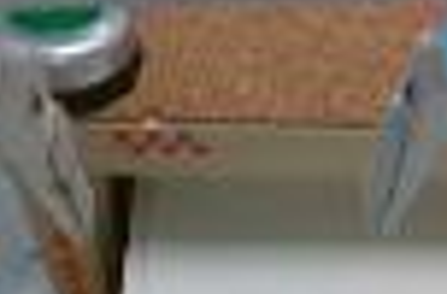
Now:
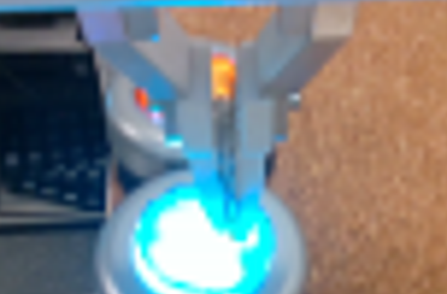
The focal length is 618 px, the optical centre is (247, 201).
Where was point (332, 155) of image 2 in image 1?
out of view
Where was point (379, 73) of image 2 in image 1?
out of view
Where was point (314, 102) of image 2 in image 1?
out of view
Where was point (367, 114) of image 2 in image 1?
out of view
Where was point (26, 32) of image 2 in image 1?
out of view
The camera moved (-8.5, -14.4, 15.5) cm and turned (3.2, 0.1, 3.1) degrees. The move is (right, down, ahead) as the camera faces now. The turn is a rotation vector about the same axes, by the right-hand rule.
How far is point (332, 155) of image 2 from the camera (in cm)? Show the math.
Match in image 1: out of view, so can't triangulate
Estimated depth ≈ 27.6 cm
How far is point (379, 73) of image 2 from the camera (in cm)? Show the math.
Match in image 1: out of view, so can't triangulate
Estimated depth ≈ 31.3 cm
